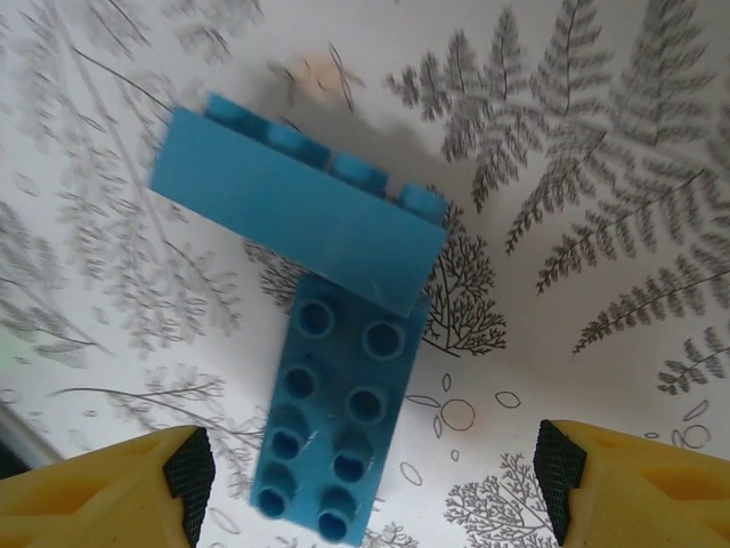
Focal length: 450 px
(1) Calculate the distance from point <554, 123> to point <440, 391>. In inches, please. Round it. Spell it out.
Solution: Three inches.
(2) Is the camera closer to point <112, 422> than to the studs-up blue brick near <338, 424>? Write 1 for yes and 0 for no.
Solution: 0
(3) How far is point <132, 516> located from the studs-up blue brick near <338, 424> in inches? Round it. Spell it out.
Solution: Two inches.
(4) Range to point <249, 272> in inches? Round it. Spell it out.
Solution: Five inches.
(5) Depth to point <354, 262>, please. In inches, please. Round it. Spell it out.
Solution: Three inches.
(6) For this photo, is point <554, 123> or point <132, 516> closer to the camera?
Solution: Point <132, 516>.
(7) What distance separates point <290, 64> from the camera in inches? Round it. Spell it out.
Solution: Five inches.
